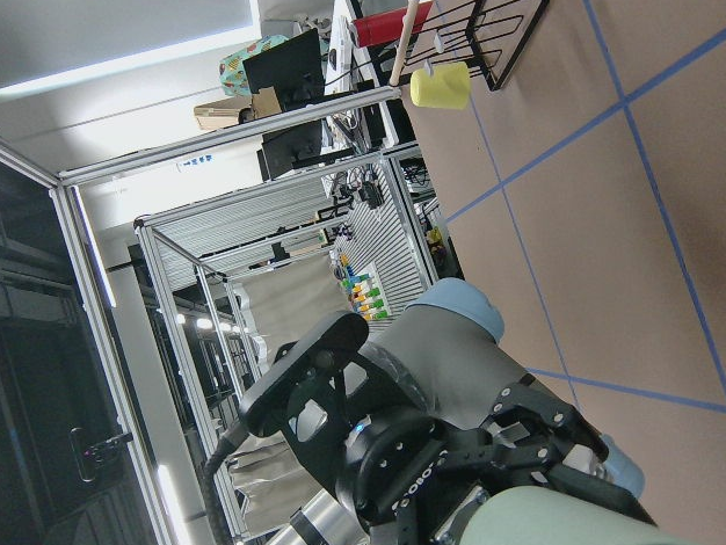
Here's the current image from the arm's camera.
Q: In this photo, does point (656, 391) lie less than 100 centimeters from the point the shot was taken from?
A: yes
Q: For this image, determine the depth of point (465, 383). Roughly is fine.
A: 41 centimeters
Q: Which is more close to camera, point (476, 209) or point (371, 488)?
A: point (371, 488)
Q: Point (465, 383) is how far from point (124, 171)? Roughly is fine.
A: 126 centimeters
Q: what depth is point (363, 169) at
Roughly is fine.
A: 232 centimeters
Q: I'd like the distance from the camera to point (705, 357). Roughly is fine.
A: 67 centimeters
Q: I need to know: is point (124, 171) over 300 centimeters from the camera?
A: no
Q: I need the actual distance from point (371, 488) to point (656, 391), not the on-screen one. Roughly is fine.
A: 66 centimeters
